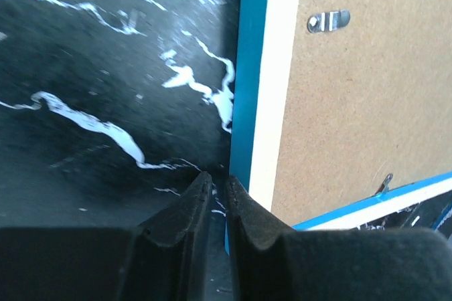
the small metal turn clip @ 326,21 horizontal side vs hand: right
the brown fibreboard backing left/right of gripper: right
fingertip plane to the small metal turn clip @ 326,21 (mm): 53
gripper approach distance the brown fibreboard backing (mm): 57
